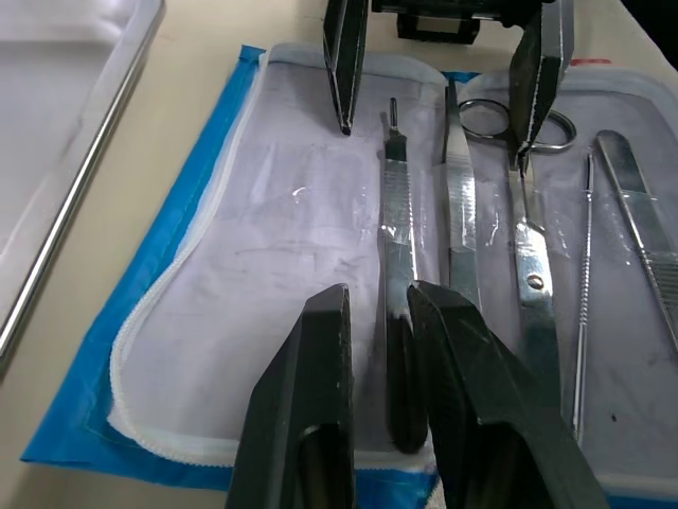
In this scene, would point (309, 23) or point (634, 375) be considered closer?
point (634, 375)

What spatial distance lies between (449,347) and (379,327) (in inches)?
1.62

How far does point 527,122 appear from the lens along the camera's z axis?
147mm

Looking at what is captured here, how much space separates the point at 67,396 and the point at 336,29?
0.477 ft

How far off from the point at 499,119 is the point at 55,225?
162 mm

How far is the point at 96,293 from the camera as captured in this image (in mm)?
124

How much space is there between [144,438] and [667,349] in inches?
5.09

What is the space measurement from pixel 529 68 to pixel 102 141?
0.528 ft

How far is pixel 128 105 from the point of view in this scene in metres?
0.174

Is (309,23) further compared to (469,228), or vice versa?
(309,23)

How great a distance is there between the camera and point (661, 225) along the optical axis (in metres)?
0.129

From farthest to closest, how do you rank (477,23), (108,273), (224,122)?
(477,23), (224,122), (108,273)

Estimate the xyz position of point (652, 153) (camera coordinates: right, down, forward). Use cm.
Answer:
(11.3, -3.6, 14.7)

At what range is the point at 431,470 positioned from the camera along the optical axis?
0.283ft

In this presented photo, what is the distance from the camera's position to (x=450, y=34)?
7.73 inches

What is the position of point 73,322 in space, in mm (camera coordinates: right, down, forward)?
(-76, 20, 119)

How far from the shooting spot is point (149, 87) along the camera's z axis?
180 mm

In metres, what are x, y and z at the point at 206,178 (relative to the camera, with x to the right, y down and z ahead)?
(-0.045, -0.026, 0.142)

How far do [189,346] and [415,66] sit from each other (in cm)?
14.6

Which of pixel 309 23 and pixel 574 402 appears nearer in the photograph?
pixel 574 402

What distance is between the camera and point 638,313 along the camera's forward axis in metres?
0.112

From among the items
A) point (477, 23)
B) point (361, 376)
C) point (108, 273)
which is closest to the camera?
point (361, 376)

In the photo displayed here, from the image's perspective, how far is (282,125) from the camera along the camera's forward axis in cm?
15.7
